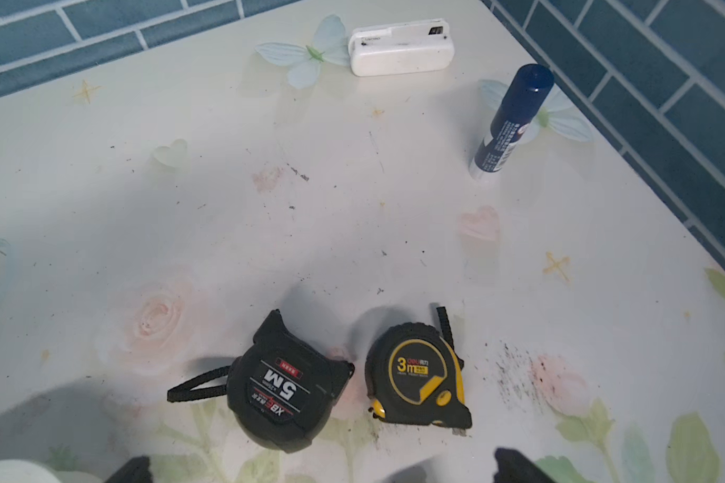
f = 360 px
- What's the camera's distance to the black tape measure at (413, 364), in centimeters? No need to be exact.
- 23cm
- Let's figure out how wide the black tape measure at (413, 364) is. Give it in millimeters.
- 63mm
